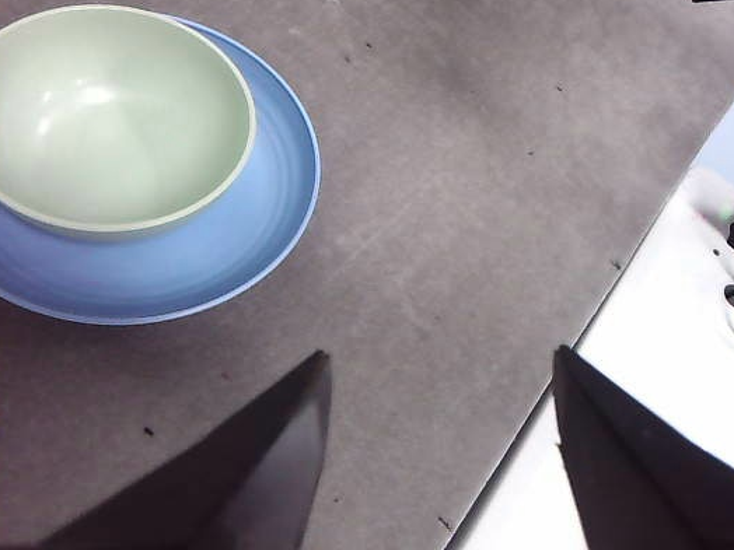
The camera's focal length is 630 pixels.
Q1. Relative to my gripper, is the bowl at (121,116) on the left or the right?
A. left B. right
A1. A

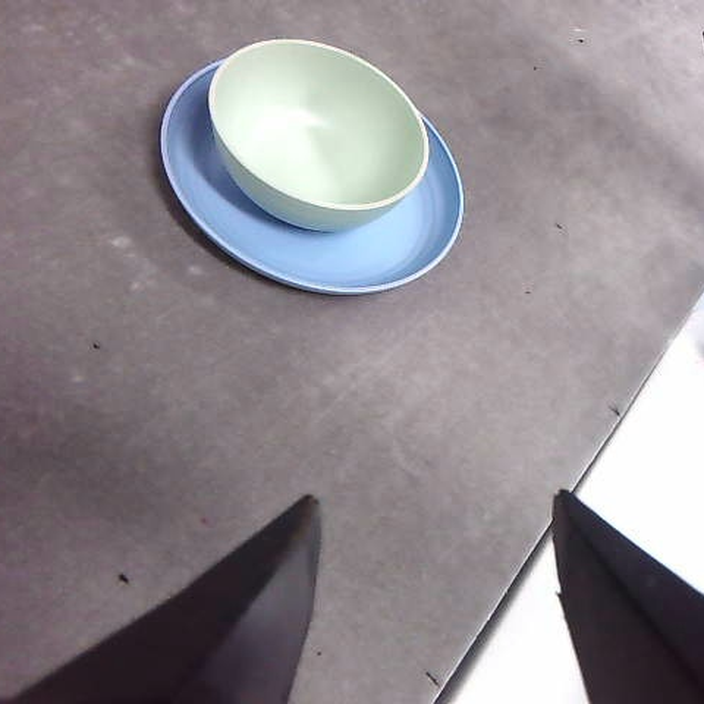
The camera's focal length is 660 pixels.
Q2. Relative to my gripper, is the bowl at (321,140) on the left or the right?
A. right B. left
A2. B

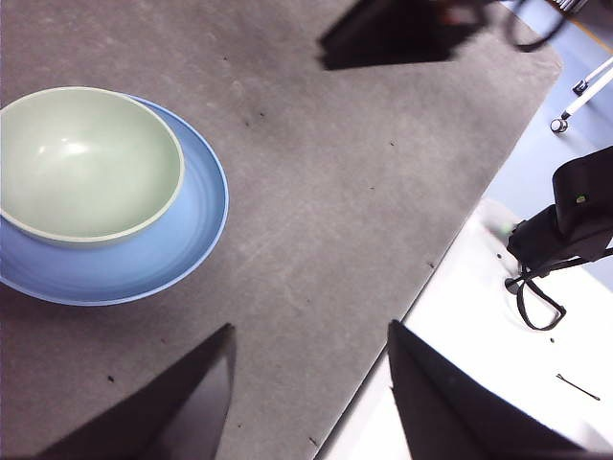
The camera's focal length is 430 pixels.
Q3. Relative to my gripper, is the blue plate at (128,270) on the left or the right?
A. right B. left
A3. B

